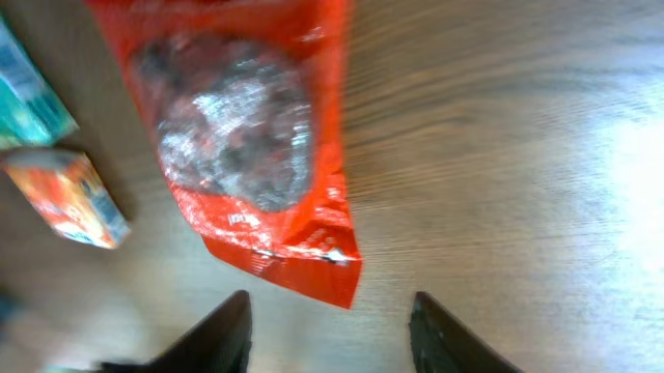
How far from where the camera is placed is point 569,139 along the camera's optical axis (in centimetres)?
13.6

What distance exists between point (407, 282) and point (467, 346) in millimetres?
163

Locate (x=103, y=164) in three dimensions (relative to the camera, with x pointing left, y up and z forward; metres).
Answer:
(0.160, 0.015, 0.237)

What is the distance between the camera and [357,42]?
13.7 cm

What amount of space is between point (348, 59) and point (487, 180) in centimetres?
8.6

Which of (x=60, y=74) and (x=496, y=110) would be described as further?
(x=60, y=74)

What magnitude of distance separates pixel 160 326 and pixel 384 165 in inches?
14.87

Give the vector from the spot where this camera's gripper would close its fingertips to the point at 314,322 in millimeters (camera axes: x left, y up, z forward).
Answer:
(12, -84, 195)

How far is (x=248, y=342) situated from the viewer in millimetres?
93

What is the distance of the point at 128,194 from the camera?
251 mm

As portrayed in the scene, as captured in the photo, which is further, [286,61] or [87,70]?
[87,70]

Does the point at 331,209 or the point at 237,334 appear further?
the point at 331,209

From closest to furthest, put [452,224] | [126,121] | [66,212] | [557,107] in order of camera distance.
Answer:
[557,107] → [452,224] → [126,121] → [66,212]

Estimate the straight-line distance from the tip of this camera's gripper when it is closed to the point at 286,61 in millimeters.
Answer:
93

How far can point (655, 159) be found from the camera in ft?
0.433

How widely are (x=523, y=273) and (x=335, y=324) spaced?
156 millimetres

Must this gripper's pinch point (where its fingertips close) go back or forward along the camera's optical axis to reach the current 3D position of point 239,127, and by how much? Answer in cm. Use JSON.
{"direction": "forward", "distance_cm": 5.5}

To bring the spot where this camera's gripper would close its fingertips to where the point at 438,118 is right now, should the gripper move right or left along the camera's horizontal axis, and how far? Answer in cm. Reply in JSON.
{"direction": "right", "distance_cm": 4.8}

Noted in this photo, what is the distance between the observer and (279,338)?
329 mm

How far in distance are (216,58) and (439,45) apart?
89mm

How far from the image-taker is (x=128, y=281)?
349mm

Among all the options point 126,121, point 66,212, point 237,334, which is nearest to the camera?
point 237,334

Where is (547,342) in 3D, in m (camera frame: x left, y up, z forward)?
(-0.144, -0.104, 0.219)

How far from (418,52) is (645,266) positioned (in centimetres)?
15.4

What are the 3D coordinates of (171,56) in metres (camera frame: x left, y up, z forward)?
(0.068, 0.056, 0.145)

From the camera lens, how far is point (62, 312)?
48.3 cm

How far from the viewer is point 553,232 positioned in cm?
16.6
